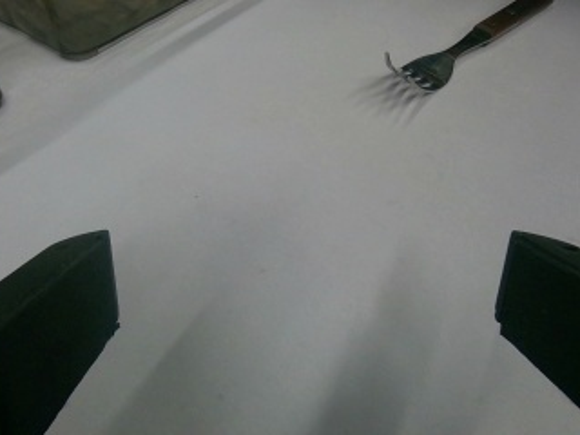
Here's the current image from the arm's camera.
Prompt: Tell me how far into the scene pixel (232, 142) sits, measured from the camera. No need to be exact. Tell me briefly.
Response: Roughly 17 cm.

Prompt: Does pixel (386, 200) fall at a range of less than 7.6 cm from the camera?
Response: No.

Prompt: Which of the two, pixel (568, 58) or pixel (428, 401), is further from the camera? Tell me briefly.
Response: Pixel (568, 58) is farther.

